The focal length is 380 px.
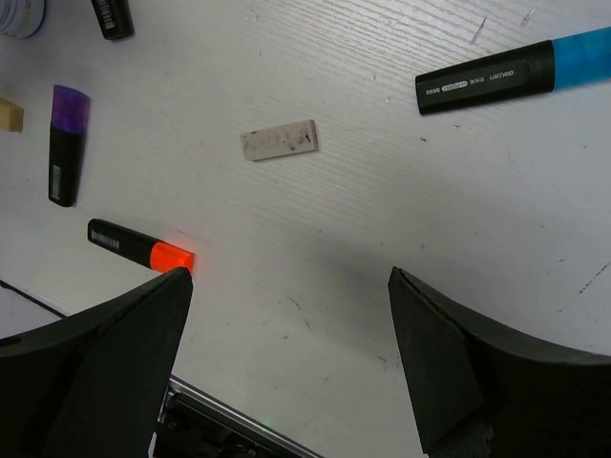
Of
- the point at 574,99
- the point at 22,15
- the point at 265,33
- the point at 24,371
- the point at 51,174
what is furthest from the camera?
the point at 51,174

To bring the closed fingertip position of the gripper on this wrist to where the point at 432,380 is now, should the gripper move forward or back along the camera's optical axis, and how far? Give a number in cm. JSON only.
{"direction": "back", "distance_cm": 4.9}

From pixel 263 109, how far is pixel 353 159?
0.075 meters

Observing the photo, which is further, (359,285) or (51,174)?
(51,174)

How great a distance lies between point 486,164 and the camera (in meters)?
0.238

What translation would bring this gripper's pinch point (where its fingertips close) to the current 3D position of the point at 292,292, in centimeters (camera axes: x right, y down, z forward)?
(-0.5, 3.1, 15.9)

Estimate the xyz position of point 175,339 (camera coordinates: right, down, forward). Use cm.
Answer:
(-4.7, 3.7, 13.3)

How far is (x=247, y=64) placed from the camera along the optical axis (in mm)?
263

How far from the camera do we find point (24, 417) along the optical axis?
6.3cm

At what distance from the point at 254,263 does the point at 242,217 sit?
0.132ft

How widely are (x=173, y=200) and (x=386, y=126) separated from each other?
184 millimetres

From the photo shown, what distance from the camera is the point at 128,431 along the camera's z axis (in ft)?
0.321

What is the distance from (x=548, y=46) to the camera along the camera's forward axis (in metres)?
0.202

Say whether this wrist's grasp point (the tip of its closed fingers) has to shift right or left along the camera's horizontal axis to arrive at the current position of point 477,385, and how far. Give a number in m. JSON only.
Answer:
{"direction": "right", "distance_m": 0.041}

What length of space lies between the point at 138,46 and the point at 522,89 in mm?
267

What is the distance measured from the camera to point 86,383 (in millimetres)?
79

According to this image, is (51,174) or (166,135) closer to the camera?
(166,135)

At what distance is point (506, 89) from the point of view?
211mm

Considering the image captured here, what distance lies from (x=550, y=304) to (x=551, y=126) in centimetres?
11.8

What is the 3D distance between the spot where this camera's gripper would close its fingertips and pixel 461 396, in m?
0.081

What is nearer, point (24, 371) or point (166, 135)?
point (24, 371)

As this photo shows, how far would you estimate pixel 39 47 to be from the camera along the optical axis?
1.009 ft

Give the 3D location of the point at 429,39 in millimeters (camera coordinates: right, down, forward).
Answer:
(75, -119, 227)

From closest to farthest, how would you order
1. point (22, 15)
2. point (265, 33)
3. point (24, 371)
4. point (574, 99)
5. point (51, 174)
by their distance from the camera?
point (24, 371) < point (574, 99) < point (265, 33) < point (22, 15) < point (51, 174)

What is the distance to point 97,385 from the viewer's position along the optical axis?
0.083 meters

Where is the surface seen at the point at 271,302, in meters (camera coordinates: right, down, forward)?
(-0.029, 0.058, 0.317)

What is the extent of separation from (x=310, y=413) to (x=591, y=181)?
0.931ft
